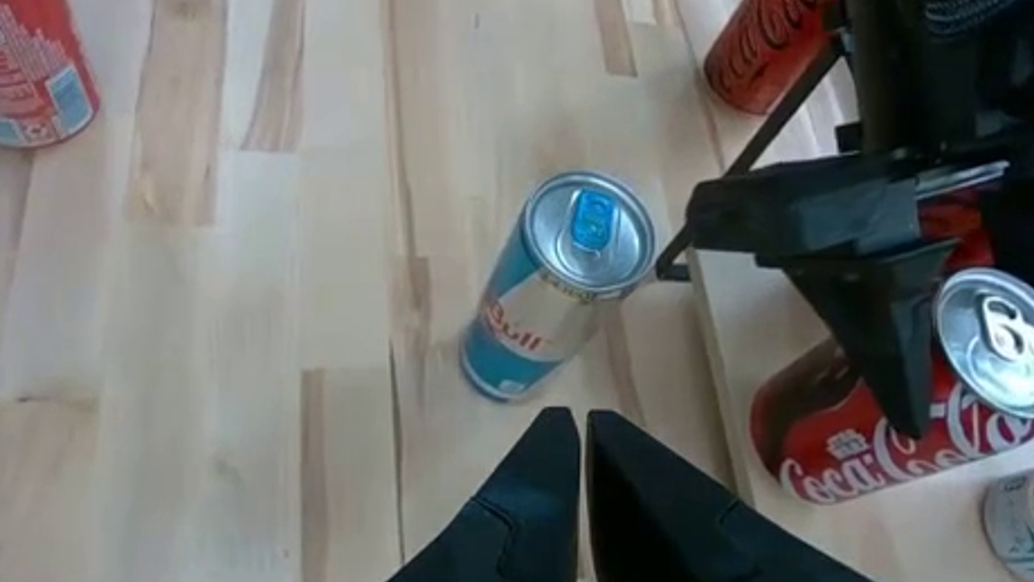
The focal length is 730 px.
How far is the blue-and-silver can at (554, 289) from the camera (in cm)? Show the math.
Physical size: about 4.7 cm
Opposite edges: (506, 248), (596, 326)
Size in the image = sqrt((596 - 506)^2 + (326 - 248)^2) = 119 px
Distance = focal length * physical size / size in the image = 730 * 4.7 / 119 = 28.8 cm
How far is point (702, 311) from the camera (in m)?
0.389
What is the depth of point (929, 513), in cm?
36.3
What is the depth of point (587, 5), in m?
0.518
